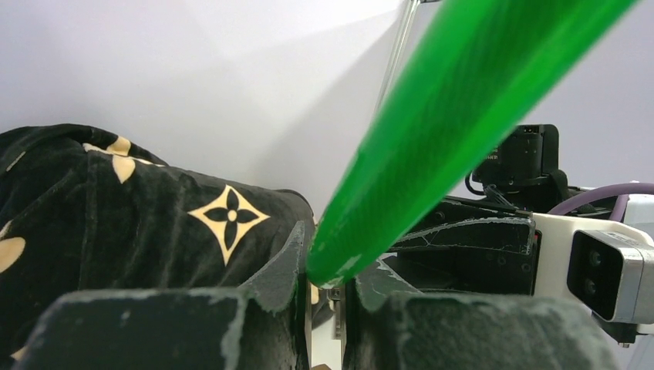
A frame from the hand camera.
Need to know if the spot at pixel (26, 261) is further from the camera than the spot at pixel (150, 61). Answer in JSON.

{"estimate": false}

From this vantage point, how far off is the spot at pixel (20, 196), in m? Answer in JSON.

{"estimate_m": 0.45}

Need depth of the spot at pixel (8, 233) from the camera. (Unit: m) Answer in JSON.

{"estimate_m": 0.42}

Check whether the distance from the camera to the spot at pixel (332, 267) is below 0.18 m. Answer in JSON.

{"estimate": true}

